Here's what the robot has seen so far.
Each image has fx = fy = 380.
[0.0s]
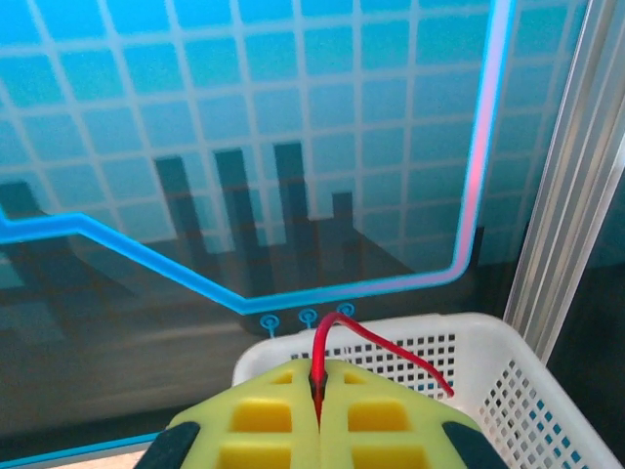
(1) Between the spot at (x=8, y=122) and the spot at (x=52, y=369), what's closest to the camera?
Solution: The spot at (x=8, y=122) is the nearer one.
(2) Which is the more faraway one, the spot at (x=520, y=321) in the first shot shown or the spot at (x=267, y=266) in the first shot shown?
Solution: The spot at (x=520, y=321) in the first shot shown is the more distant one.
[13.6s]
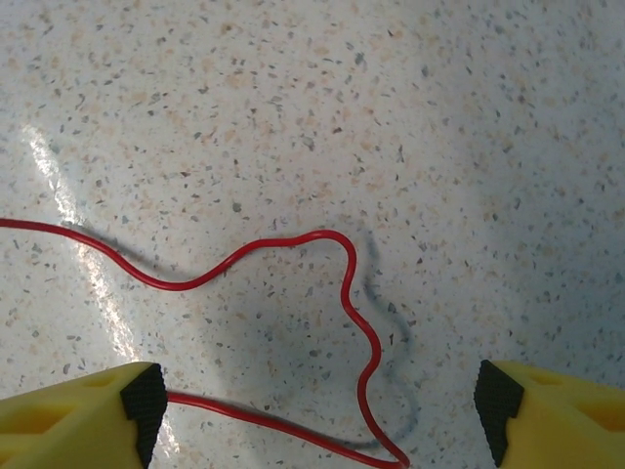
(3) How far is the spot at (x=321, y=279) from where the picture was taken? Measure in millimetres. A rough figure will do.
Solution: Roughly 145 millimeters from the viewpoint.
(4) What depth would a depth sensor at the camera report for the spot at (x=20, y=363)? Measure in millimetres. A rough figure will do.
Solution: Its depth is about 137 millimeters.
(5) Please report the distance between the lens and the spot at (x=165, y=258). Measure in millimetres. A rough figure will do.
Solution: Approximately 141 millimeters.
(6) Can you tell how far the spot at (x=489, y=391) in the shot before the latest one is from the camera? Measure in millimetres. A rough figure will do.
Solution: Looks like 368 millimeters.
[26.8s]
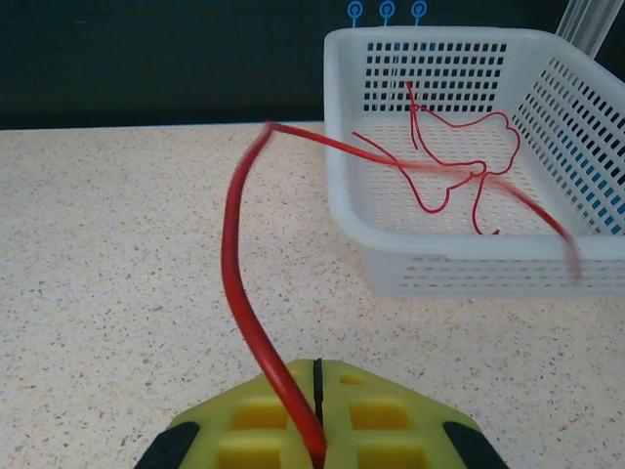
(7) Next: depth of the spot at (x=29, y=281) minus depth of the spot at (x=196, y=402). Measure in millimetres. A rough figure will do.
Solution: Close to 69 millimeters.
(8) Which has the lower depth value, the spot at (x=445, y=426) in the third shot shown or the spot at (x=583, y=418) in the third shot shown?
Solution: The nearer one is the spot at (x=445, y=426) in the third shot shown.
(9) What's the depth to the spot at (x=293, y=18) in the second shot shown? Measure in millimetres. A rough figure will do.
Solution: Close to 145 millimeters.
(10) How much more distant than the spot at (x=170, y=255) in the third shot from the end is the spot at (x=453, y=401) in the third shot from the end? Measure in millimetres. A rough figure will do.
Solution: 87 millimeters, approximately.
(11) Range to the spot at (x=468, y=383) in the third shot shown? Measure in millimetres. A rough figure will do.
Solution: That's 257 millimeters.
